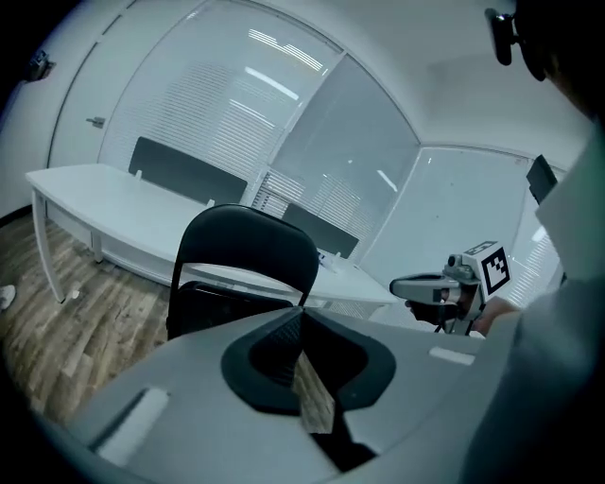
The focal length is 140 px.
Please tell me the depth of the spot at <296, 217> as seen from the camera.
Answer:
I'd say 1.015 m.
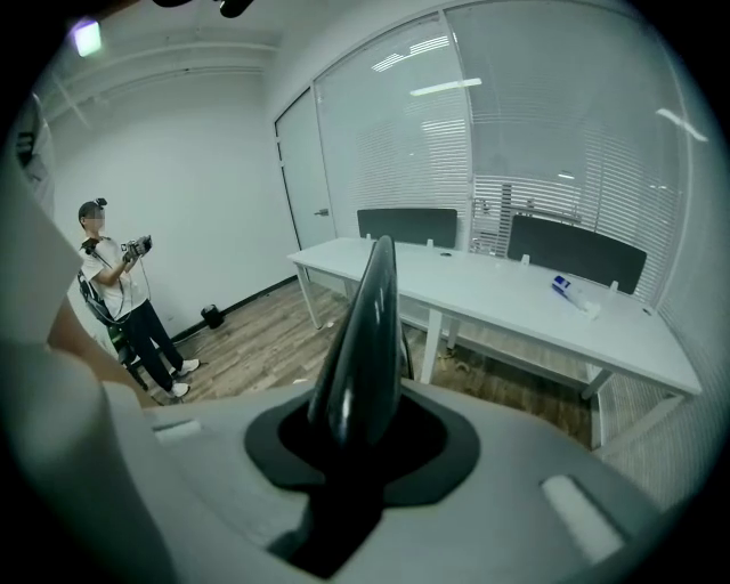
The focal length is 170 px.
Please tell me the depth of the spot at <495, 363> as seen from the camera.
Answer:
I'd say 1.052 m.
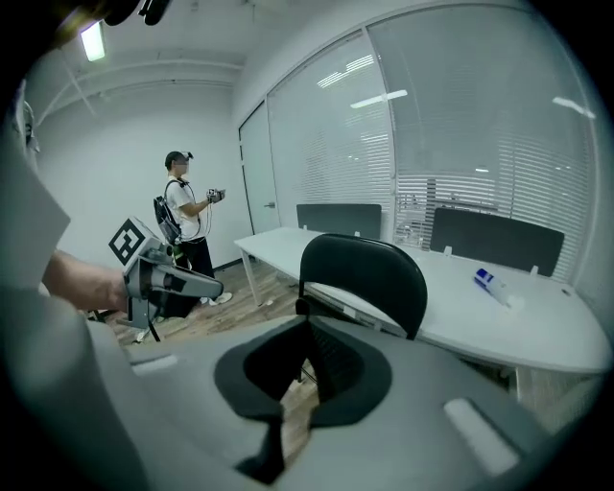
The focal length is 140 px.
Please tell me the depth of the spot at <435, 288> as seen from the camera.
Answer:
I'd say 0.412 m.
